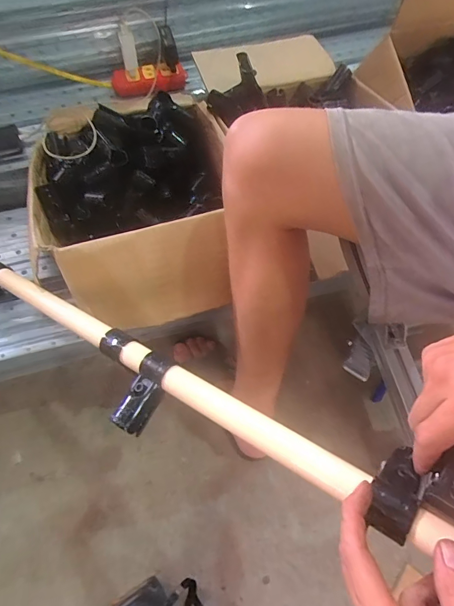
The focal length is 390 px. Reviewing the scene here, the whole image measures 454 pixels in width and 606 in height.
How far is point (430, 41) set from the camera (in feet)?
2.356

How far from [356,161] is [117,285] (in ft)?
1.064

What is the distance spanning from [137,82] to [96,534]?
861mm

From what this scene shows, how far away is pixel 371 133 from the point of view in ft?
1.168

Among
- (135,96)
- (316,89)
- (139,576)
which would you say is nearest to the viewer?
(139,576)

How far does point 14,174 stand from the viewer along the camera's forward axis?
724 mm

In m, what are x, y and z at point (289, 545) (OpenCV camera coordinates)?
(0.100, 0.384, 0.632)

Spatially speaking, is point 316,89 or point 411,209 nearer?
point 411,209

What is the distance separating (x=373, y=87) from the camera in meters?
0.721

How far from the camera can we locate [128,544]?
0.621 meters

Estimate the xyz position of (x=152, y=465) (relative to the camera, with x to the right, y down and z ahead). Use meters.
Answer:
(-0.124, 0.272, 0.665)

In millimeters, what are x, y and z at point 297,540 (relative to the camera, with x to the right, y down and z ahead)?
(113, 380, 637)

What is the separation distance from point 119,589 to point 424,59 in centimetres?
104.2

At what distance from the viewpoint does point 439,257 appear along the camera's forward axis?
0.364m

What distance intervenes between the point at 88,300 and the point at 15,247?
300 mm

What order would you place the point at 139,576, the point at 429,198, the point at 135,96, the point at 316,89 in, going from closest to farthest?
the point at 429,198, the point at 139,576, the point at 316,89, the point at 135,96

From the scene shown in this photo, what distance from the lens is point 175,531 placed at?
2.061 ft

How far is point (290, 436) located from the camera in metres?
0.336

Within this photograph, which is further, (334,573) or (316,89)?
(316,89)

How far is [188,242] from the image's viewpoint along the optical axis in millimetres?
513

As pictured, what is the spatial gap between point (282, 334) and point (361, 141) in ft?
0.773

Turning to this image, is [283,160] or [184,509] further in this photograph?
[184,509]

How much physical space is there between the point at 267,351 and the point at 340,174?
237 mm
